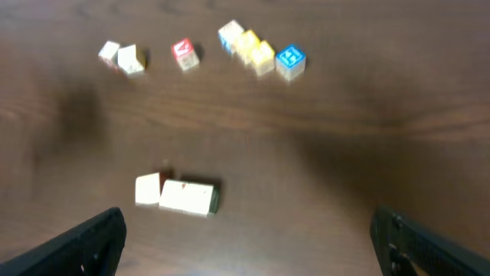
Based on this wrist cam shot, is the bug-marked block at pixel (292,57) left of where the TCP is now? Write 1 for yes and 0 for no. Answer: 0
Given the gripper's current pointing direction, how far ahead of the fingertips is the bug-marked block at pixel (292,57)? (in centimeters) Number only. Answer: 27.5
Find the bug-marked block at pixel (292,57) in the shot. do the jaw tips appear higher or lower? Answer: lower
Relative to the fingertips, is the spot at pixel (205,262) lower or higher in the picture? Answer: lower
